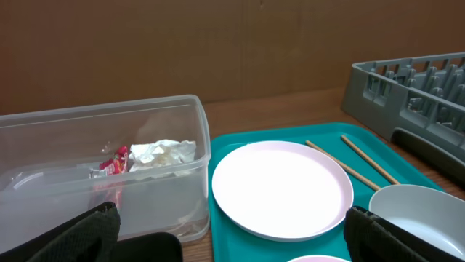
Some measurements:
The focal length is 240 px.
The lateral offset of the round white plate seen at 281,185 from the gripper fingertips is 69 millimetres right.
To touch the teal tray seen at 237,247, the robot must shift its gripper 6 millimetres right, 161 millimetres down and 110 millimetres forward.
Along the gripper's pointing direction, the round white plate seen at 281,185 lies ahead of the fingertips by 200 millimetres.
